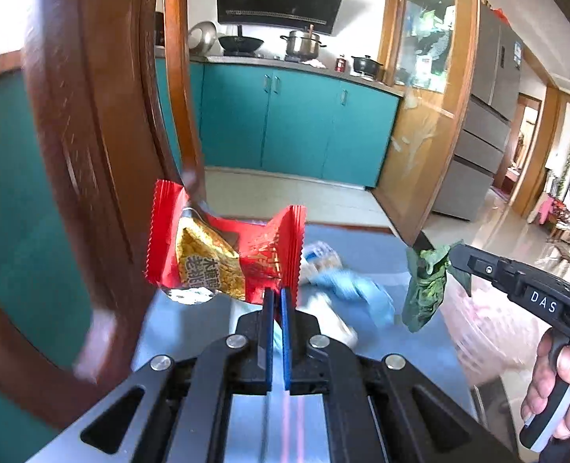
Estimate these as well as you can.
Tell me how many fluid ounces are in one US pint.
One US pint is 16 US fluid ounces.
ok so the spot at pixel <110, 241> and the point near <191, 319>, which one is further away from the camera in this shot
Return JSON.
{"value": "point near <191, 319>"}
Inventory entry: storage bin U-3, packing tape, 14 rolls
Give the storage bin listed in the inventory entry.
Bin U-3
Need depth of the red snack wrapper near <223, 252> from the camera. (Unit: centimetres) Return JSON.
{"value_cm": 11}
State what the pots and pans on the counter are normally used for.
They are normally used for cooking food.
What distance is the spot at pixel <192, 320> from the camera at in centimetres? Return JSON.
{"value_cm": 28}
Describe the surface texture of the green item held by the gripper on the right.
It looks crumpled and shiny, with many creases.
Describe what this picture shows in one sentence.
A gripper's dark jaws point toward a blue tabletop with crumpled wrappers, while a second gripper holds a green wrapper on the right and a kitchen with teal cabinets stands behind.
